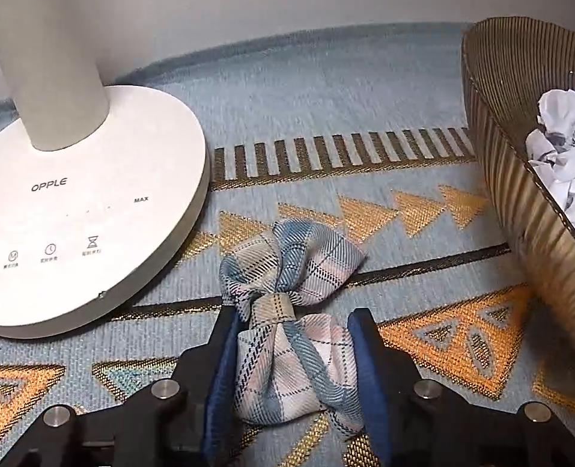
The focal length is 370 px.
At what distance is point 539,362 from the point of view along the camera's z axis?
0.12m

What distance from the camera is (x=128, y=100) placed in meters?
0.18

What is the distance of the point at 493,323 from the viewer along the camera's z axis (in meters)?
0.13

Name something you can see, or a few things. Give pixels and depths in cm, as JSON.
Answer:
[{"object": "plaid fabric bow", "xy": [288, 315], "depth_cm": 11.5}, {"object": "ribbed basket", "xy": [528, 219], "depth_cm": 8.5}]

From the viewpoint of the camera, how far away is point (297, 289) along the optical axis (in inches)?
5.00

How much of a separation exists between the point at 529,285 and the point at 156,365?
0.508 ft

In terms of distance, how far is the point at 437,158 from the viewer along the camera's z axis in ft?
0.60

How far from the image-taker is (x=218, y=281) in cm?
13.8

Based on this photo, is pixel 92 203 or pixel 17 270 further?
pixel 92 203

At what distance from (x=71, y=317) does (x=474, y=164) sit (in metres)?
0.20

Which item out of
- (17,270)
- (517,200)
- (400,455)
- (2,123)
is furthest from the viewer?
(2,123)

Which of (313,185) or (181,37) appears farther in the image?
(181,37)

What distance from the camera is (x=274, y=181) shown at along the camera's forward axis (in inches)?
6.69

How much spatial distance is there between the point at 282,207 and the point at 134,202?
2.48 inches

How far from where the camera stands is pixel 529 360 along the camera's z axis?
117mm

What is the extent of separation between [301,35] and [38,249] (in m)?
0.20

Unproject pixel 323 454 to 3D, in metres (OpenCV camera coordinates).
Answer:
(0.011, 0.069, 0.101)

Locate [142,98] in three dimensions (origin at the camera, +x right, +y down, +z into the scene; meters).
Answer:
(-0.080, -0.074, 0.184)
